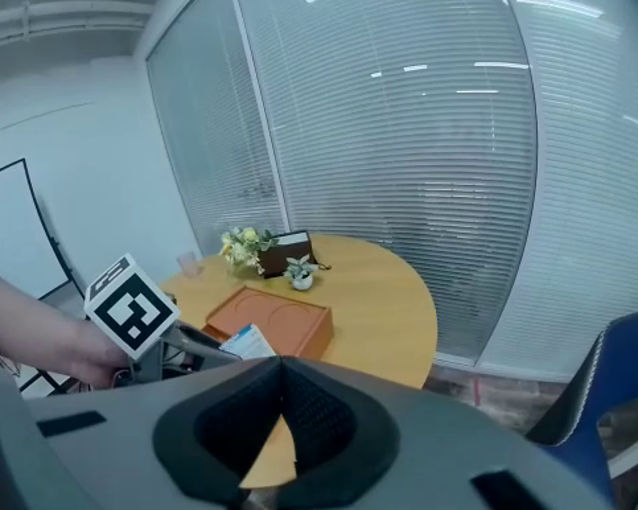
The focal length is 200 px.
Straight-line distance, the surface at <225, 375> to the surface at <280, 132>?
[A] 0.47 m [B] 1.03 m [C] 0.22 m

[B] 1.03 m

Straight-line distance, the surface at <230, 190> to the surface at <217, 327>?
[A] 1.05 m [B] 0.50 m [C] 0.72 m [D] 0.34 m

[A] 1.05 m

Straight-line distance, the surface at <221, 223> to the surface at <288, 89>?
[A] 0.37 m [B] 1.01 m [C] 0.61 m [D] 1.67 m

[B] 1.01 m

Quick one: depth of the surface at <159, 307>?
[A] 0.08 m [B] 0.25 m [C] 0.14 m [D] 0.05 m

[C] 0.14 m

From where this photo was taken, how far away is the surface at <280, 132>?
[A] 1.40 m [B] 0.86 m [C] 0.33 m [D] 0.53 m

[B] 0.86 m

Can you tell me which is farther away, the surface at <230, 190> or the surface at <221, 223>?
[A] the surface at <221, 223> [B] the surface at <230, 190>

[A] the surface at <221, 223>

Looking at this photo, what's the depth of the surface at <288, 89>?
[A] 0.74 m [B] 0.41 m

[A] 0.74 m

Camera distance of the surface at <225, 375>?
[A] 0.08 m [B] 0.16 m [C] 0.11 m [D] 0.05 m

[A] 0.08 m

